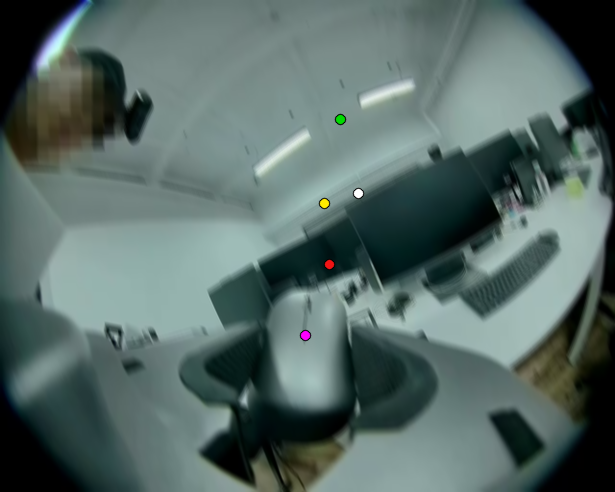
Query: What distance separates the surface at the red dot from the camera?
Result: 3.6 feet
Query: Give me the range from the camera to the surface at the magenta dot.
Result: 0.3 feet
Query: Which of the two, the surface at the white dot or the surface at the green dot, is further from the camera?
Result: the surface at the white dot
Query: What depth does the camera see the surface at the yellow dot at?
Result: 11.1 feet
